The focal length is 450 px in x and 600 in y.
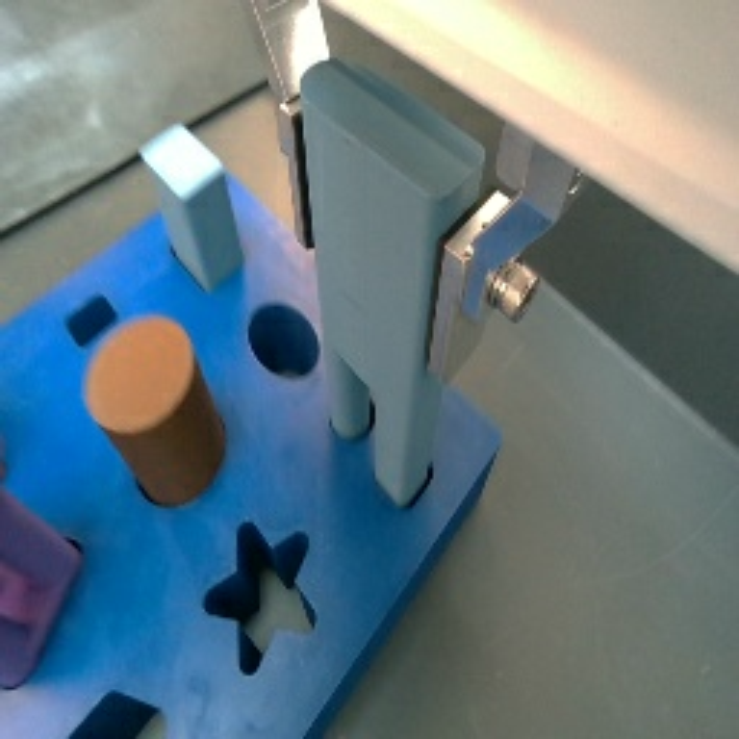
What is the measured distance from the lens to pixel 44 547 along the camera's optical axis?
0.561 feet

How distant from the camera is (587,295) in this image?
30.3cm

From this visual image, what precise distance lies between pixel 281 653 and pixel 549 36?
0.561 ft

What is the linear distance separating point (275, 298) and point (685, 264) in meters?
0.233

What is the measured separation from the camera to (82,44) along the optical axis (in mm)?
369

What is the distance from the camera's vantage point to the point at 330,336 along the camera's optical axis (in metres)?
0.170

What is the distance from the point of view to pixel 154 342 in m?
0.178

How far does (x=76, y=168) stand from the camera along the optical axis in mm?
369

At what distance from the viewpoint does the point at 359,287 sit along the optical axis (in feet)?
0.456

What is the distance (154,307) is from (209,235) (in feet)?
0.156

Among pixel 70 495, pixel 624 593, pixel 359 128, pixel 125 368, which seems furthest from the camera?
pixel 624 593

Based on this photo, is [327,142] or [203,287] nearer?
[327,142]

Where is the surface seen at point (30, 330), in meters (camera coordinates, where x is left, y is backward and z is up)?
(0.182, -0.245, 0.016)

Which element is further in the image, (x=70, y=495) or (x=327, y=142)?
(x=70, y=495)

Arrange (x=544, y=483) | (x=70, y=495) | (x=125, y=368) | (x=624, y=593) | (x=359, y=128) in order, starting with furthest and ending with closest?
(x=544, y=483), (x=624, y=593), (x=70, y=495), (x=125, y=368), (x=359, y=128)

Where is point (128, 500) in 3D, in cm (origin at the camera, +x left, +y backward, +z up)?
(10.5, -20.2, -4.5)

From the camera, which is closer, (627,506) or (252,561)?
(252,561)

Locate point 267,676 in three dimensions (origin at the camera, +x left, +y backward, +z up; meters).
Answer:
(0.036, -0.170, -0.088)

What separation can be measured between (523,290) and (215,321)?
18.4cm

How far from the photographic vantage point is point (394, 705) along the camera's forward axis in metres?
0.209

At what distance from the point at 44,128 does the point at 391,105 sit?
372 mm

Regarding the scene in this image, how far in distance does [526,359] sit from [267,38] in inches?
8.92

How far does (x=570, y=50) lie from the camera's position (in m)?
0.066
